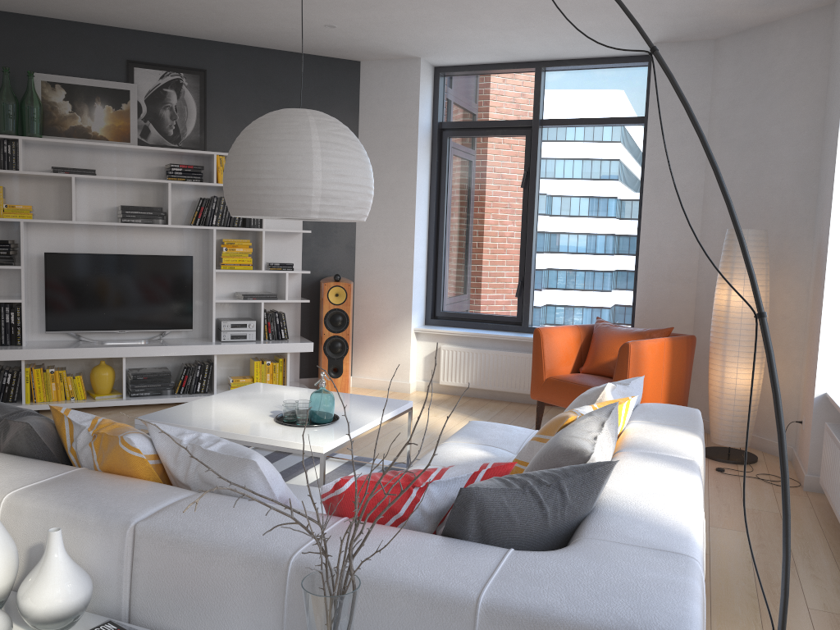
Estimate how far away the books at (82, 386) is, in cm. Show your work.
Endpoints: (80, 373), (84, 399)
Real size ≈ 20.5 cm
Apparent size = sqrt((84 - 80)^2 + (399 - 373)^2) = 26 px
Focal length ≈ 730 px
Depth = focal length * real size / apparent size = 730 * 20.5 / 26 = 575.6 cm
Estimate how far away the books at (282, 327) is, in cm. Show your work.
Endpoints: (280, 311), (283, 339)
Real size ≈ 25.1 cm
Apparent size = sqrt((283 - 280)^2 + (339 - 311)^2) = 28 px
Depth = focal length * real size / apparent size = 730 * 25.1 / 28 = 654.4 cm
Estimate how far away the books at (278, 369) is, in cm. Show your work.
Endpoints: (278, 357), (278, 384)
Real size ≈ 23.9 cm
Apparent size = 384 - 357 = 27 px
Depth = focal length * real size / apparent size = 730 * 23.9 / 27 = 646.2 cm
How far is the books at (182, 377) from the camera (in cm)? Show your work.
Endpoints: (188, 364), (176, 395)
Real size ≈ 27.3 cm
Apparent size = sqrt((188 - 176)^2 + (395 - 364)^2) = 33 px
Depth = focal length * real size / apparent size = 730 * 27.3 / 33 = 603.9 cm
